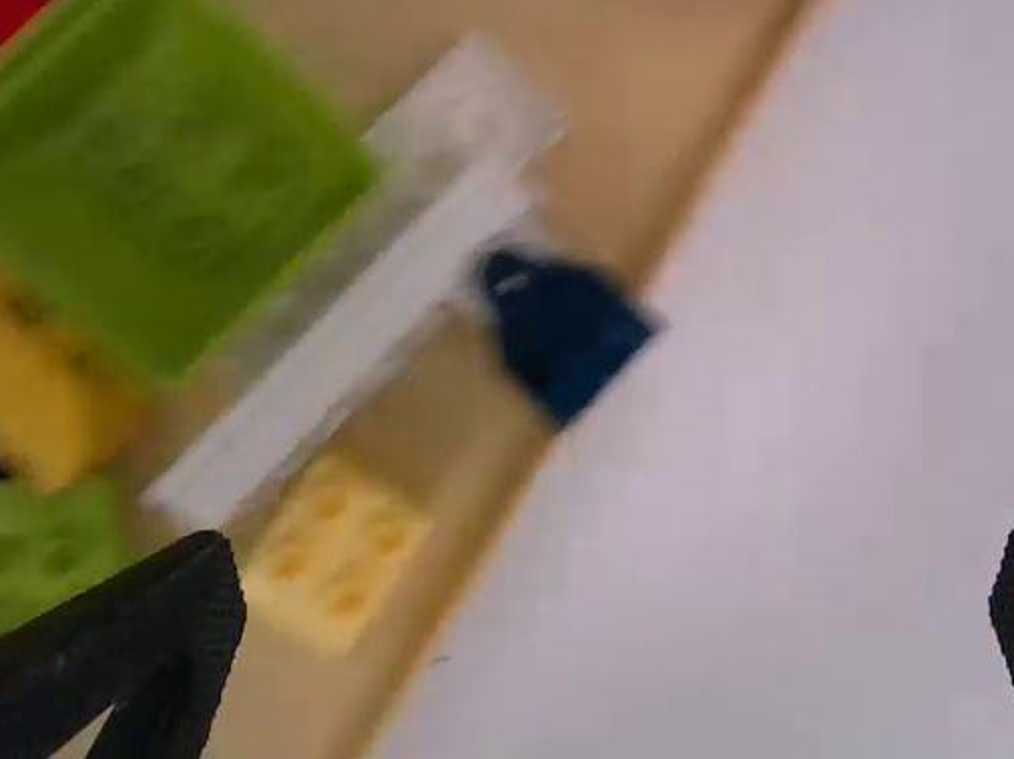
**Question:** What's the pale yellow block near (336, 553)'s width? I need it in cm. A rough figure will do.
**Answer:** around 3 cm

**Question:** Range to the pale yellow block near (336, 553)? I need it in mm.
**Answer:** around 186 mm

